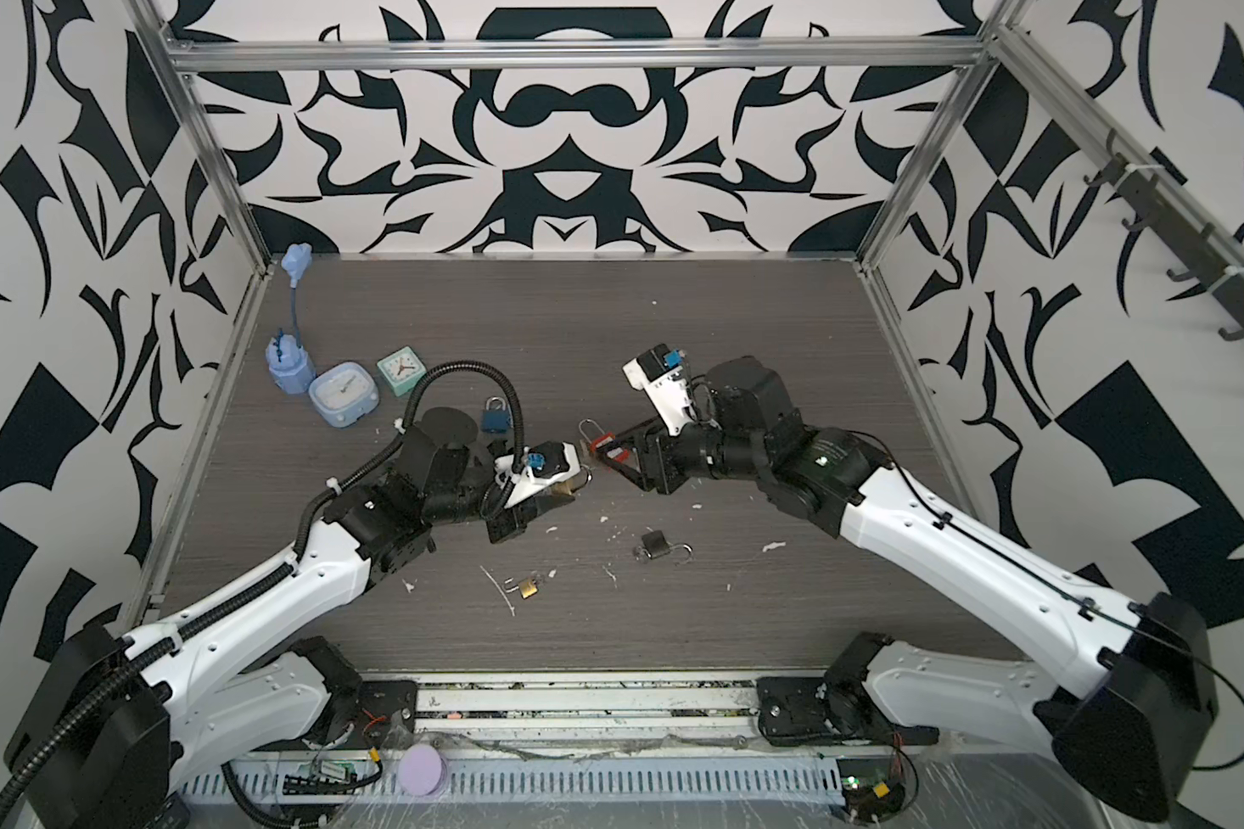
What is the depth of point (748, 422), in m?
0.59
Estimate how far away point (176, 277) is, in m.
1.01
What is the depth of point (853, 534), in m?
0.54
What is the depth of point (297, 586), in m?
0.51
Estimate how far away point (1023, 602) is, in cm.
44.4
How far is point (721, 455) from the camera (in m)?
0.64
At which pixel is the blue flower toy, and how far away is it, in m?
(291, 370), 0.999 m
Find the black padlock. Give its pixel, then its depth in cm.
(655, 544), 88.5 cm
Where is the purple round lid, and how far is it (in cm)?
(419, 764), 64.5 cm
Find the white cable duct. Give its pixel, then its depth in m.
(207, 782), 0.712 m
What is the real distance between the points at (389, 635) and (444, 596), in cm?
8.1
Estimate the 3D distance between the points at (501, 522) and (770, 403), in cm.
30.8
